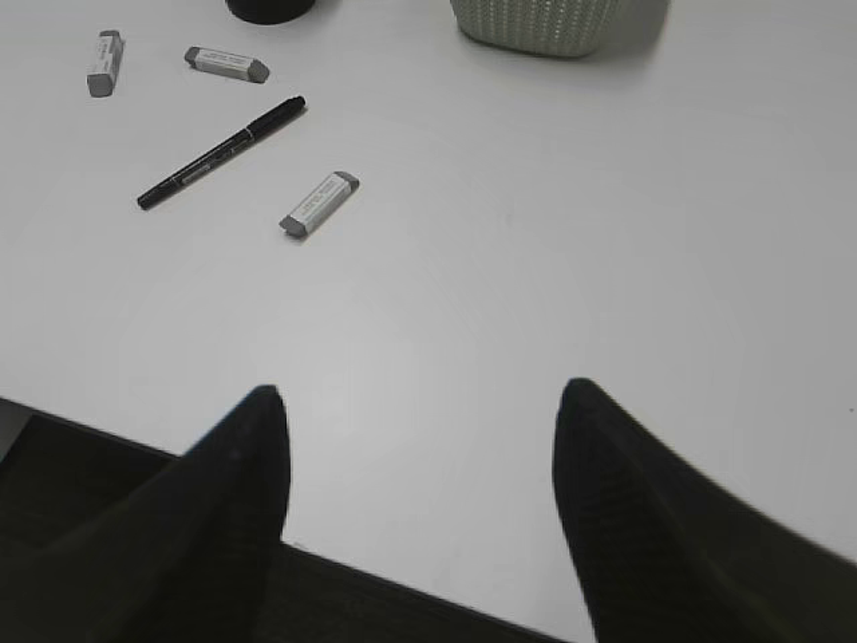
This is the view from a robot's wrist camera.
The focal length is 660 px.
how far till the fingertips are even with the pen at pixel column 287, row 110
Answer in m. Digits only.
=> 0.39
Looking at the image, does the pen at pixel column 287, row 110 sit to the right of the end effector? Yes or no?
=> No
